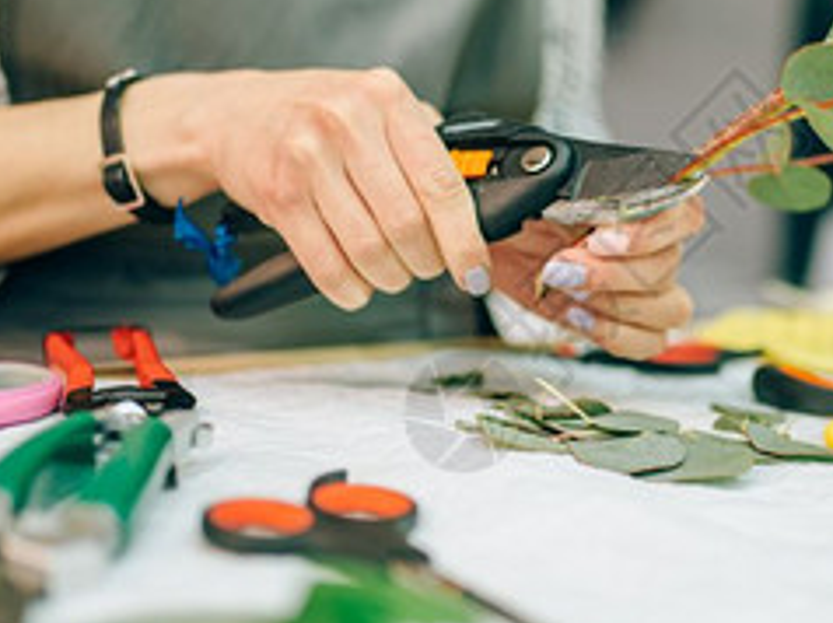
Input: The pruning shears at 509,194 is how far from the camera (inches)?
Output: The distance from the camera to the pruning shears at 509,194 is 29.8 in.
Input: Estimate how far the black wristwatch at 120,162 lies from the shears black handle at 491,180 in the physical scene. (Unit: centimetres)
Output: Measured in 3D, the distance from the shears black handle at 491,180 to the black wristwatch at 120,162 is 18.6 cm.
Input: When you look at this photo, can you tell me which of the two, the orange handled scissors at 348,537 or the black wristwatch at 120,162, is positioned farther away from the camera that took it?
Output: Measured from the camera, the farther of the orange handled scissors at 348,537 and the black wristwatch at 120,162 is the black wristwatch.
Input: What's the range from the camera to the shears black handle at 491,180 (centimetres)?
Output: The distance from the camera to the shears black handle at 491,180 is 76.4 cm.
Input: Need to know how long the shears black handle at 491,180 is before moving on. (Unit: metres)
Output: The object referred to as the shears black handle at 491,180 is roughly 0.152 m long.
